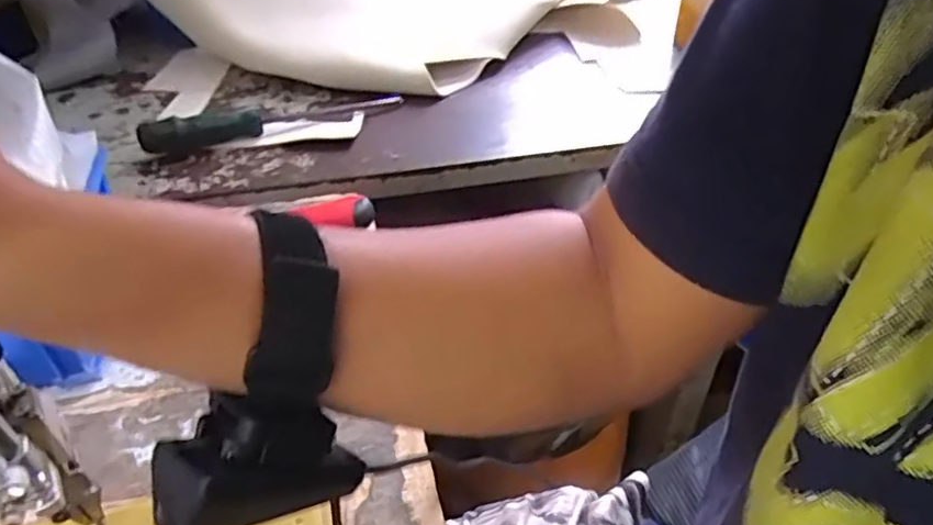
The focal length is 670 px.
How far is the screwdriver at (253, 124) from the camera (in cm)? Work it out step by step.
Edge pixels: (135, 130), (399, 105)
Physical span across the view ≈ 26.3 cm
Apparent span = √((399 - 135)² + (130 - 105)²) = 265 px
Distance = focal length × physical span / apparent span = 670 × 26.3 / 265 = 66.5 cm
